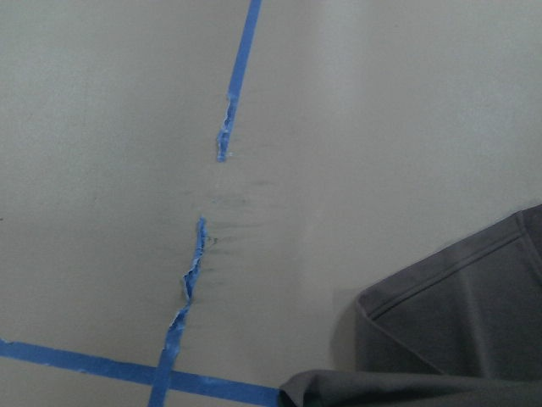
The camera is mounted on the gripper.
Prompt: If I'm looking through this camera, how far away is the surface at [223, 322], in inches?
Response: about 9 in

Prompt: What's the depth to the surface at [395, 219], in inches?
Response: about 10 in

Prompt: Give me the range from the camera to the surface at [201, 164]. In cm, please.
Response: about 29 cm

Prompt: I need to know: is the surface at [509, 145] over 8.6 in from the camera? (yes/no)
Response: yes

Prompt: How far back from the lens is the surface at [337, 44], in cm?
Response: about 32 cm

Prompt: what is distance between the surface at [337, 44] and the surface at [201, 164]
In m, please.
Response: about 0.15 m

